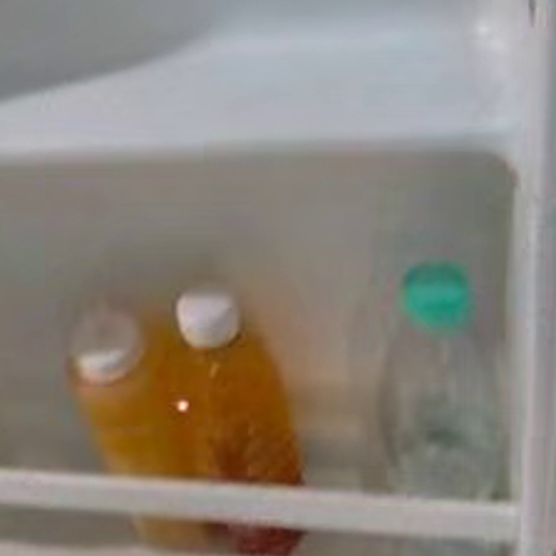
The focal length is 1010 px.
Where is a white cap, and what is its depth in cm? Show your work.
Pixel: (207, 309)
Edge pixels: (177, 317), (239, 317)
Size in pixels = 239 - 177 = 62 px
Physical size ≈ 3.2 cm
Distance from the camera = focal length · physical size / size in pixels = 1010 · 3.2 / 62 = 52.1 cm
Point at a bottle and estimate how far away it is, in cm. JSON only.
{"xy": [244, 443], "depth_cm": 56.0}
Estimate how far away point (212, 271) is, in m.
0.54
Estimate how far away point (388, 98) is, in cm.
38.9
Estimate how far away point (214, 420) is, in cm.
54.8
